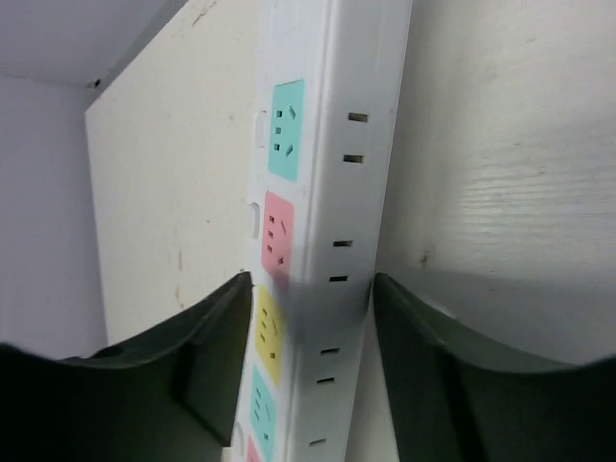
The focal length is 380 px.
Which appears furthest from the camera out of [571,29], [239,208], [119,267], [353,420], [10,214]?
[10,214]

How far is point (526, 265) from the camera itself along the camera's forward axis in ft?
0.397

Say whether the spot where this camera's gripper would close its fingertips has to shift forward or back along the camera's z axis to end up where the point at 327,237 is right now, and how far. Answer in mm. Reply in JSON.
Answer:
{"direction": "back", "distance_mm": 23}

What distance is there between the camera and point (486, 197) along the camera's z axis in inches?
5.06

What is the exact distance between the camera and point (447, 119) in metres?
0.136

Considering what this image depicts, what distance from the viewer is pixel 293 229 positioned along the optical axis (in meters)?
0.132

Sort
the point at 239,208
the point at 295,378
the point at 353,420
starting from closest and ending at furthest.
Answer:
the point at 295,378 < the point at 353,420 < the point at 239,208

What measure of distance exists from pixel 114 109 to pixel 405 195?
41.7 centimetres

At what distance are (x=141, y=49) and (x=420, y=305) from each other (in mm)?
413

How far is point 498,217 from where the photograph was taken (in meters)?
0.126

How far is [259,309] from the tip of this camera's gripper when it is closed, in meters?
0.032

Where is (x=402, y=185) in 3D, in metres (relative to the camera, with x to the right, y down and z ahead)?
(0.035, -0.021, 0.153)

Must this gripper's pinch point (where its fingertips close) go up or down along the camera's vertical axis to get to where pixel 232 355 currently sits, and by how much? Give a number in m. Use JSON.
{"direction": "down", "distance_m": 0.018}

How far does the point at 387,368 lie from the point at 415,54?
115mm

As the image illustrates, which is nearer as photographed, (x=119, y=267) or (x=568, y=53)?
(x=568, y=53)

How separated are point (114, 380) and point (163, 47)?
1.115 ft

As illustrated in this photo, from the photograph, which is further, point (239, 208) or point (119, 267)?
point (119, 267)

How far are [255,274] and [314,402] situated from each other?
5.9 cm

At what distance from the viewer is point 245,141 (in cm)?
23.5

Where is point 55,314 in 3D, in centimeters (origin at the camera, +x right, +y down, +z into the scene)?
(-38.9, 11.5, 55.9)

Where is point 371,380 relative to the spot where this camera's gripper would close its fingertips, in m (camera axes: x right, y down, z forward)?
(0.027, 0.049, 0.026)

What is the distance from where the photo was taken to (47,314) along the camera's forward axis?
1.812 feet

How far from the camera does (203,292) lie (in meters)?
0.299

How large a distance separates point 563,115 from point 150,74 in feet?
1.129

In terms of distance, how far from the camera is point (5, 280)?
1.704 feet

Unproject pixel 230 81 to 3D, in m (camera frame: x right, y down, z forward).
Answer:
(-0.055, -0.100, 0.243)

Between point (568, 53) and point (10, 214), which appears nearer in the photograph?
point (568, 53)
